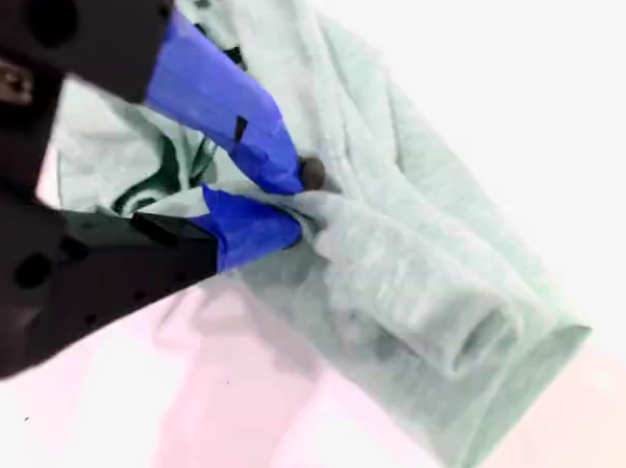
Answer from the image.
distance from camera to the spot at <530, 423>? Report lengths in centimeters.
about 13.0 centimeters

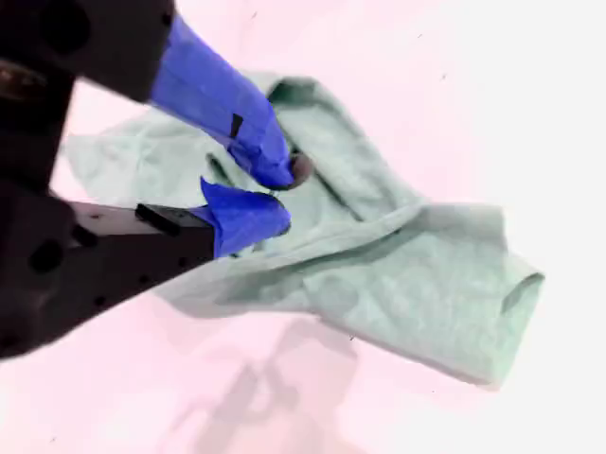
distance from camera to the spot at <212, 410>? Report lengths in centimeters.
about 22.3 centimeters

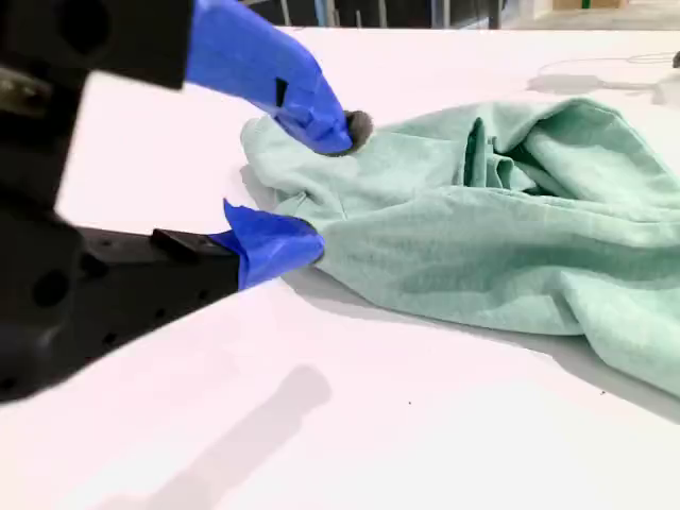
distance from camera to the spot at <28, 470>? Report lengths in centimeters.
about 13.6 centimeters

